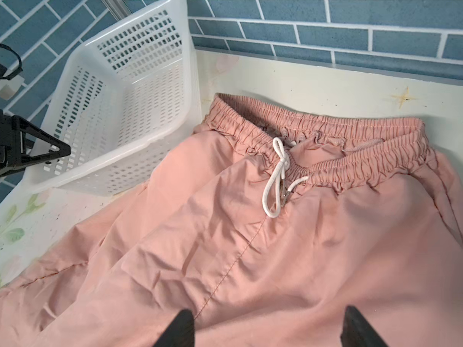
### Would someone who claims the pink shorts at x=369, y=241 lies right of the image centre be mistaken?
A) yes
B) no
B

### Suppose a robot must pull the pink shorts at x=369, y=241, not push it, so it ends up further off-centre in the image. Which side of the pink shorts at x=369, y=241 should the gripper hold, left or right?
A) right
B) left
A

